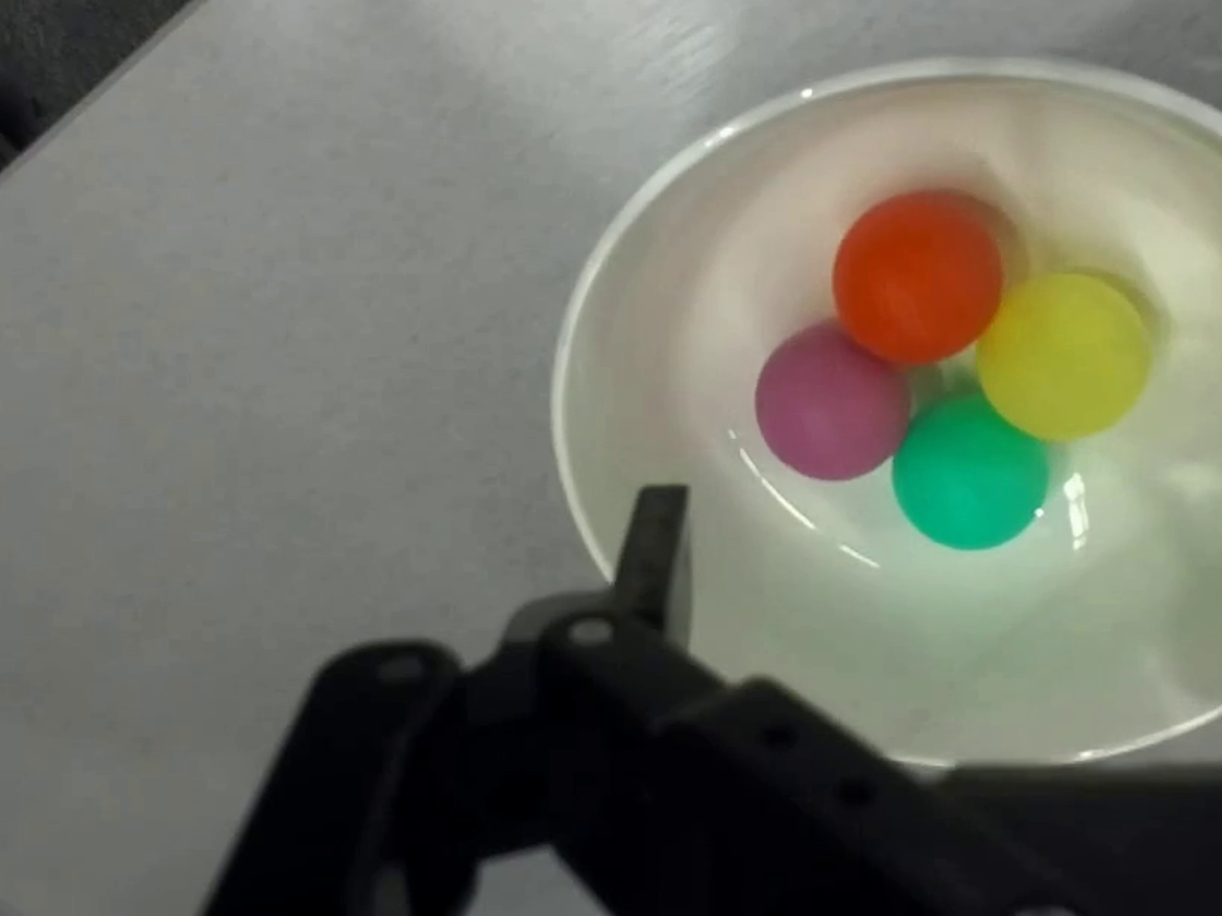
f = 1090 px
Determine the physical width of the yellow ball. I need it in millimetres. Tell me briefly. About 38 mm, judging by the image.
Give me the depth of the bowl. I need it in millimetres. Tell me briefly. The depth is 279 mm.
